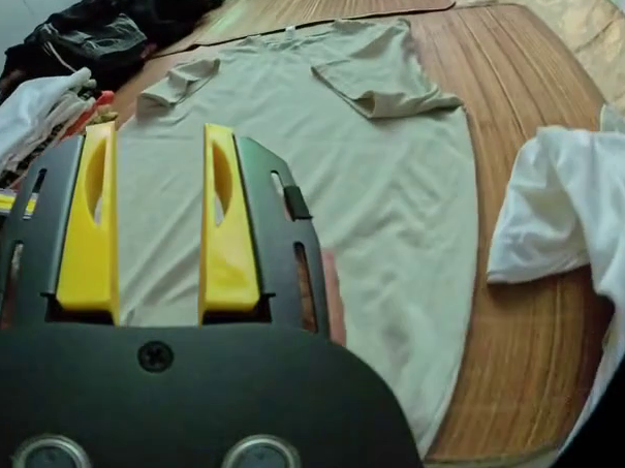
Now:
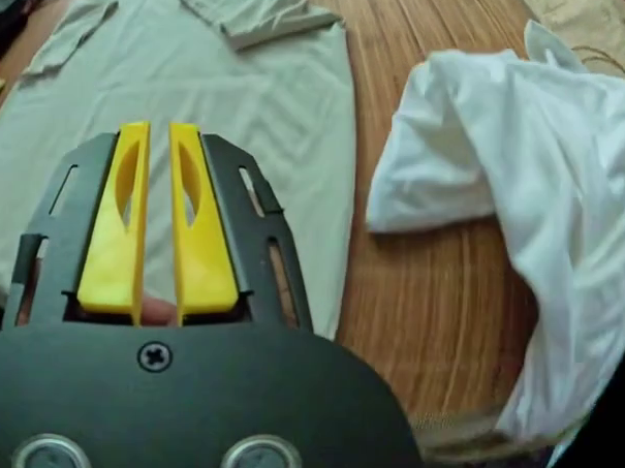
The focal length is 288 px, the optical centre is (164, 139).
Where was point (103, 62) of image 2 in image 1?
[232, 114]
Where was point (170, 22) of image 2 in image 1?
[303, 89]
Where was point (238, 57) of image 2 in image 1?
[373, 128]
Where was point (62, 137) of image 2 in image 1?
[184, 173]
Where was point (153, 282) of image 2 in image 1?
hidden
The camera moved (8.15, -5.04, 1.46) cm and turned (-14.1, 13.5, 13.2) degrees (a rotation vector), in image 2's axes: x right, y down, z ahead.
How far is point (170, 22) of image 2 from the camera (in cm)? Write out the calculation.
Same point in image 1: (303, 89)
Lens distortion: too large to triangulate
Estimated depth: about 44.7 cm
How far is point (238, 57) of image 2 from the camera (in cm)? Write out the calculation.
Same point in image 1: (373, 128)
Lens distortion: too large to triangulate
Estimated depth: about 33.6 cm
